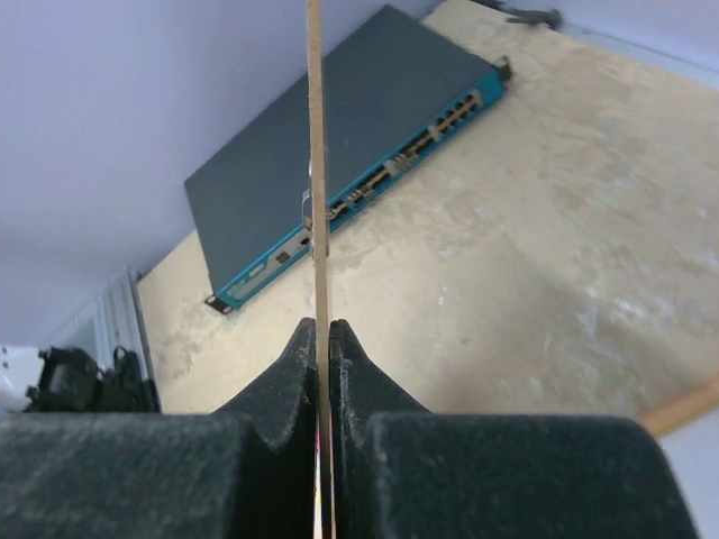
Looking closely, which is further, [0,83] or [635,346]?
[0,83]

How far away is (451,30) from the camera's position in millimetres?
723

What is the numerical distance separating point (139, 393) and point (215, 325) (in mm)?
141

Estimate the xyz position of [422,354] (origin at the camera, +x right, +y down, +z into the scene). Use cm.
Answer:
(6.2, 8.4, 48.7)

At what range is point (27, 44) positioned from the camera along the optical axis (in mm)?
605

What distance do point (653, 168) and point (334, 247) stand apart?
0.35 meters

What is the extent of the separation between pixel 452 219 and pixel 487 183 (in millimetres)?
55

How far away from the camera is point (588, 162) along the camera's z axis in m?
0.50

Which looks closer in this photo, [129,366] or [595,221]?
[595,221]

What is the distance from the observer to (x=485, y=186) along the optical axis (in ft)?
1.81

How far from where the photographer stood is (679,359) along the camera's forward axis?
0.38 meters

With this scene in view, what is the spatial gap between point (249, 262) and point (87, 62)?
36.1cm

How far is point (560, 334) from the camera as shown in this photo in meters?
0.43

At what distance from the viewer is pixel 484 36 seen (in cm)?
67.9

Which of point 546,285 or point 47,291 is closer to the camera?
point 546,285

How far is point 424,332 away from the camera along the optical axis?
498 mm

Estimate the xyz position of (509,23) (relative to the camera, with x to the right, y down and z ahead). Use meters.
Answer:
(0.199, -0.330, 0.666)

